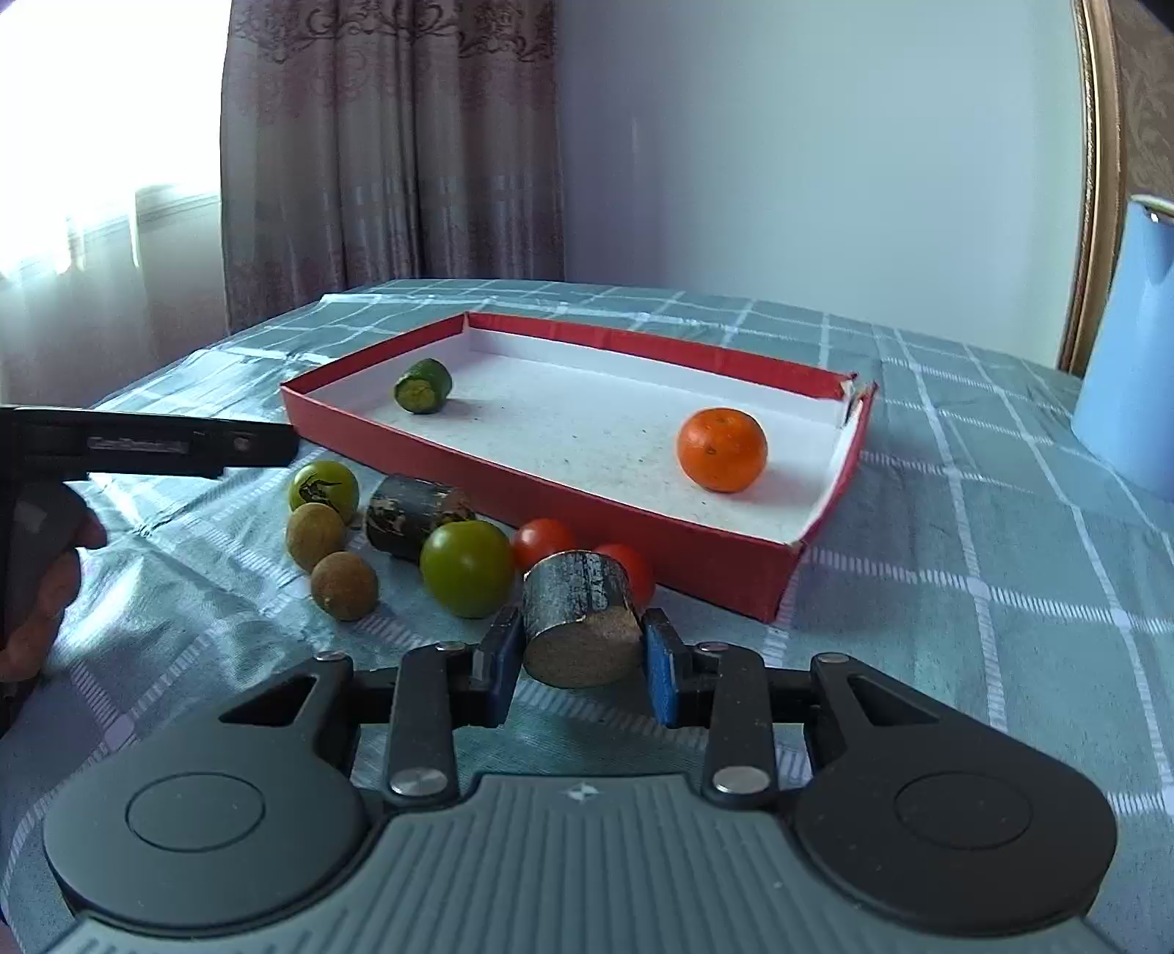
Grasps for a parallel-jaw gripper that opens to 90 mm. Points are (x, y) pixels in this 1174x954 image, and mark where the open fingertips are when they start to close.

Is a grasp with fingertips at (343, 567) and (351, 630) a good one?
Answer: Yes

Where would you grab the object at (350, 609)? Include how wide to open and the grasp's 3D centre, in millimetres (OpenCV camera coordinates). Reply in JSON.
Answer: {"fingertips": [[296, 601], [398, 578]], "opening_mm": 43, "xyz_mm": [-90, 39, 197]}

